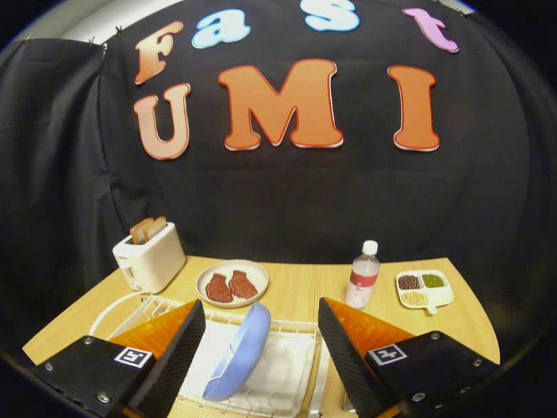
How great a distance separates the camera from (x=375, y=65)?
0.462 meters

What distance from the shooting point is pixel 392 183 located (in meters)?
0.596

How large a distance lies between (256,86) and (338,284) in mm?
680

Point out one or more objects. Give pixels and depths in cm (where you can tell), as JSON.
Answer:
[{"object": "white wire dish rack", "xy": [288, 383]}, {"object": "white toaster", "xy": [150, 255], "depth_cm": 49.4}, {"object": "clear bottle", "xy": [363, 275]}, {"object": "light blue plate", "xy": [240, 354]}, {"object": "beige plate", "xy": [254, 271], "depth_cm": 61.9}]

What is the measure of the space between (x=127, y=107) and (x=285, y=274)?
93.7 centimetres

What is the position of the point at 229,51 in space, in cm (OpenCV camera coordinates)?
(-14.1, -57.2, 52.4)

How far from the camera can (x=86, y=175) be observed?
2.277ft

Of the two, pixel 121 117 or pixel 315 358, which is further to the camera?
pixel 121 117

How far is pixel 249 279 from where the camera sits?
58.6 centimetres

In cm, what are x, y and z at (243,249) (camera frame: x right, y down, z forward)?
(-12.8, 17.2, 80.3)

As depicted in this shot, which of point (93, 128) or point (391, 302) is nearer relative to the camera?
point (391, 302)

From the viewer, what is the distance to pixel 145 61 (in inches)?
22.40

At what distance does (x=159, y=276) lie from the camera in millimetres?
521

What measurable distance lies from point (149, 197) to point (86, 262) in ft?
1.623

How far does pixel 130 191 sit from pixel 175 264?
0.476 meters

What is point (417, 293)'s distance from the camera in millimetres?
443

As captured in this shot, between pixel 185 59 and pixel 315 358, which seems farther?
pixel 185 59

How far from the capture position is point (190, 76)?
579 millimetres
